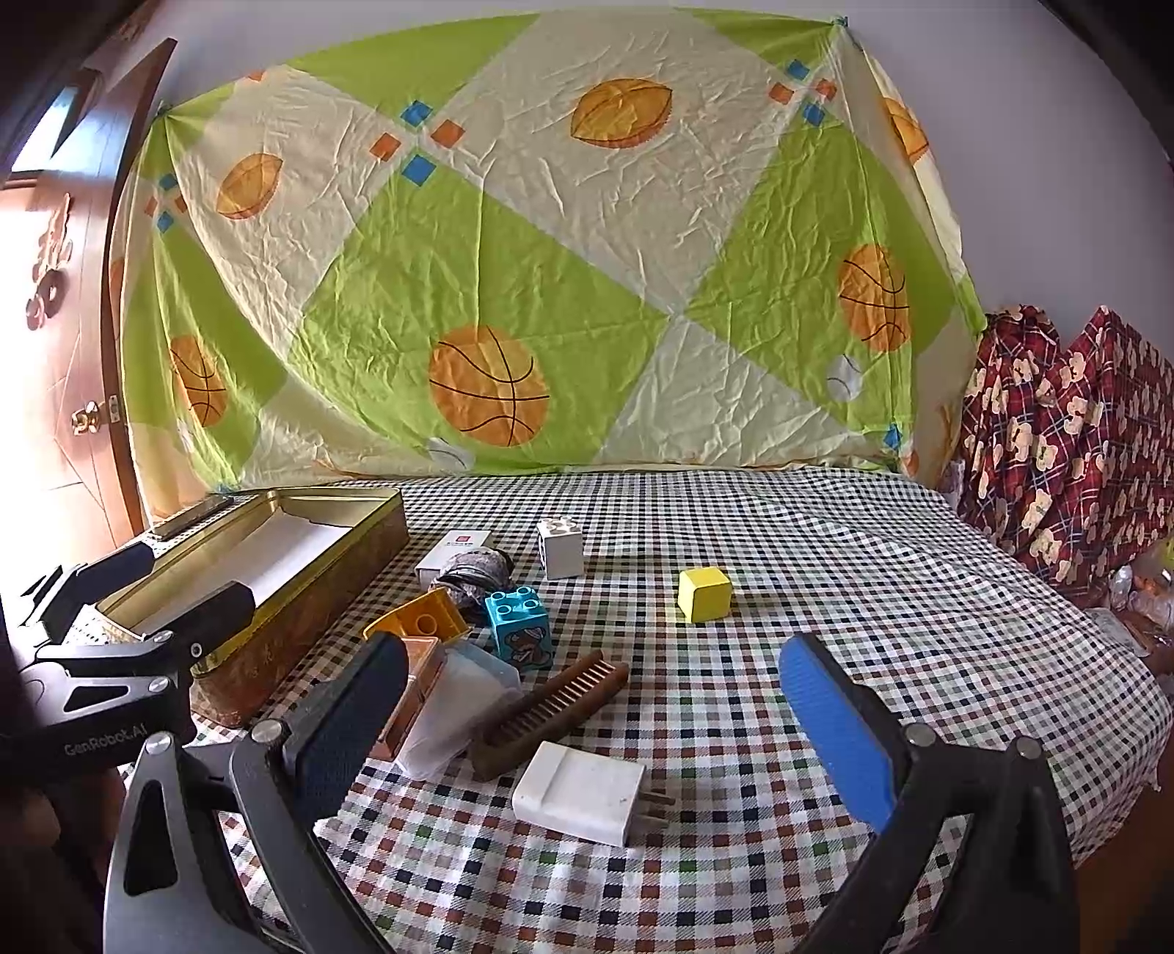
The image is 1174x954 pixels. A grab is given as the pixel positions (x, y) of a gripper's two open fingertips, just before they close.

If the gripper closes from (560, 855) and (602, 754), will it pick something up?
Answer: Yes

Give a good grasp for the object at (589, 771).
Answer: [[479, 812], [677, 777]]

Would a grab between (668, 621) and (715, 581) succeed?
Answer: Yes

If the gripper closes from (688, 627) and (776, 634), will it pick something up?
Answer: No

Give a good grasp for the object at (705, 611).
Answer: [[662, 598], [743, 605]]

